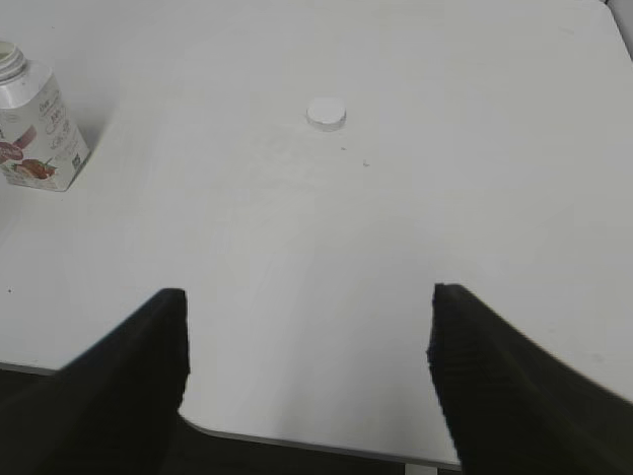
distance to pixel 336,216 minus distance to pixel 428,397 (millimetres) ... 84
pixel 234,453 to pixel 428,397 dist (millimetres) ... 134
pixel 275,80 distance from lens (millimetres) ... 525
